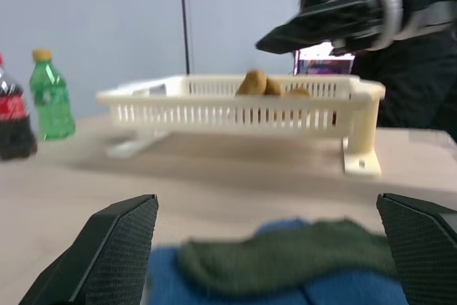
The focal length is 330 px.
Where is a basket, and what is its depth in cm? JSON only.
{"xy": [200, 104], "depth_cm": 40.7}
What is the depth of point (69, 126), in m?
0.567
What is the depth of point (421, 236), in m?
0.078
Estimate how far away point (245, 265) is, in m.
0.203
